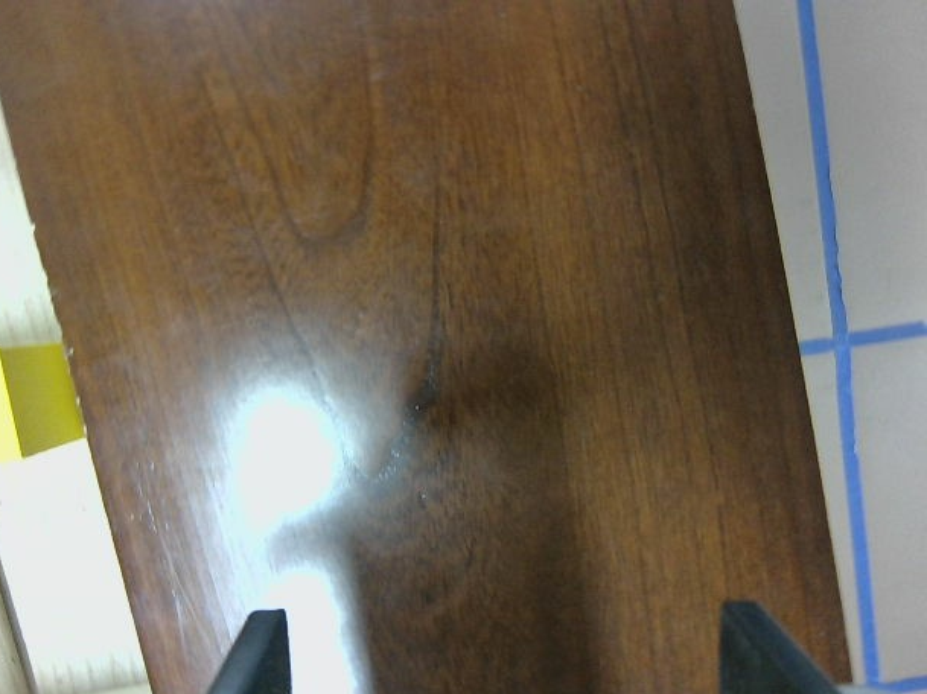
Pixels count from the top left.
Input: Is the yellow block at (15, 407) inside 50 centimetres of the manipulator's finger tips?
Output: yes
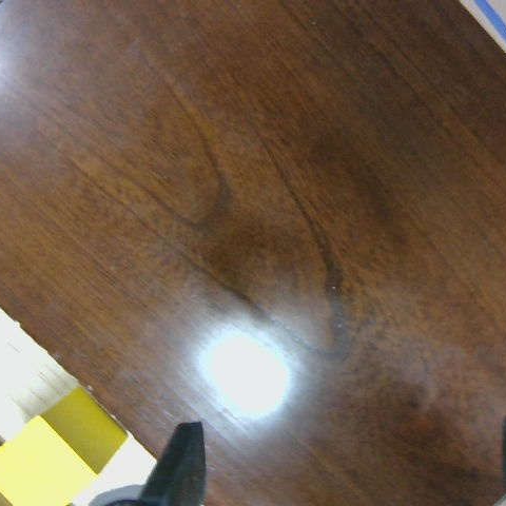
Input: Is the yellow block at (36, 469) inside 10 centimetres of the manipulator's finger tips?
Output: no
